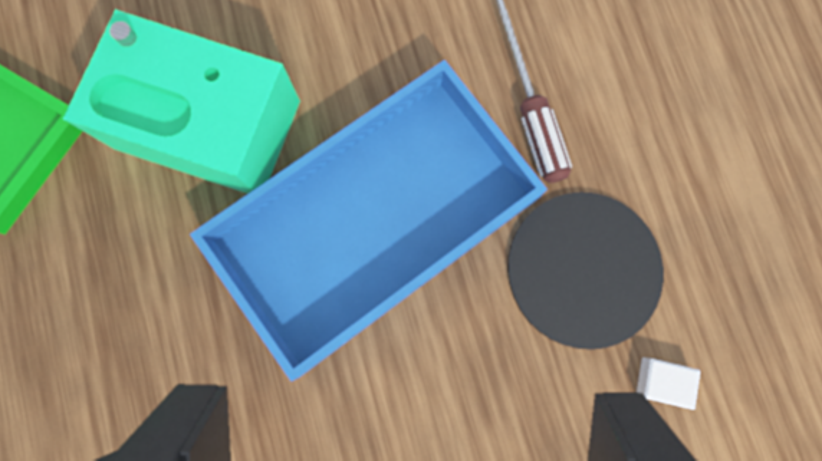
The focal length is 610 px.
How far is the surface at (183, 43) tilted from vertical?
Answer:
90 deg
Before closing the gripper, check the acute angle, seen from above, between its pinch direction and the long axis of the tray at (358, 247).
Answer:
38 deg
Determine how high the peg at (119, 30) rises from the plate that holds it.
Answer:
0.008 meters
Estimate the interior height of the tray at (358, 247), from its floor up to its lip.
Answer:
0.023 meters
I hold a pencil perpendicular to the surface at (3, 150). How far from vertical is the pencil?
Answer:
0 deg
